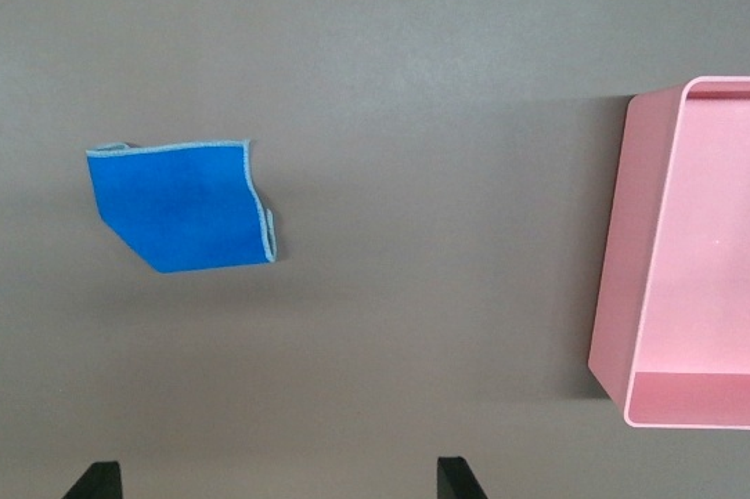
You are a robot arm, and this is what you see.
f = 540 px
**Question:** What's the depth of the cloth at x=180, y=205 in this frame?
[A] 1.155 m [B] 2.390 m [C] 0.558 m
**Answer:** [C]

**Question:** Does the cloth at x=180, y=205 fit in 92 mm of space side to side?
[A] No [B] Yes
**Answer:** [A]

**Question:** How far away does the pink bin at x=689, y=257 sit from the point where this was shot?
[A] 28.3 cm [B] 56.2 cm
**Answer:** [B]

